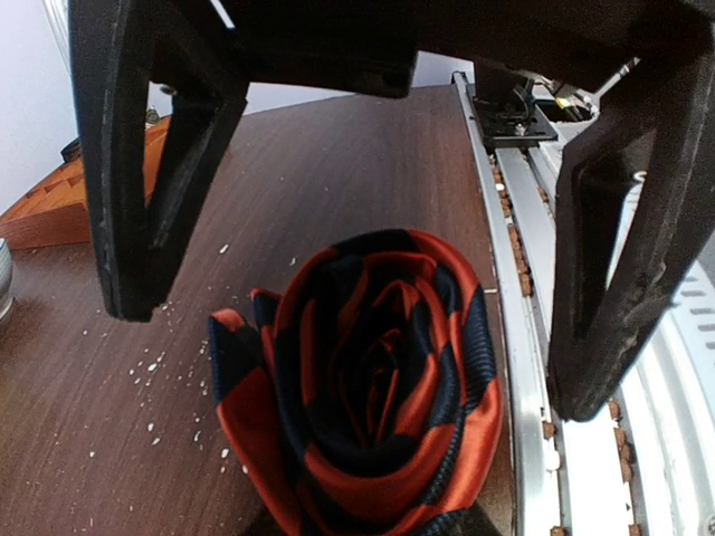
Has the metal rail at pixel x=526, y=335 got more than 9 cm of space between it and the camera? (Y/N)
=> Y
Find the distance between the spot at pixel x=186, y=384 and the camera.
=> roughly 17.3 cm
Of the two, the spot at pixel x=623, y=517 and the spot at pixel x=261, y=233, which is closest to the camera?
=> the spot at pixel x=623, y=517
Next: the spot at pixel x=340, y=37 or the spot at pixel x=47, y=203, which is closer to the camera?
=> the spot at pixel x=340, y=37
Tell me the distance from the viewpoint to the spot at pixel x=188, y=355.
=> roughly 18.7 cm
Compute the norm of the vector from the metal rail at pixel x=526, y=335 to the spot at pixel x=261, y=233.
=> roughly 19.0 cm
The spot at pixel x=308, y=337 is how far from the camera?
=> roughly 7.9 cm
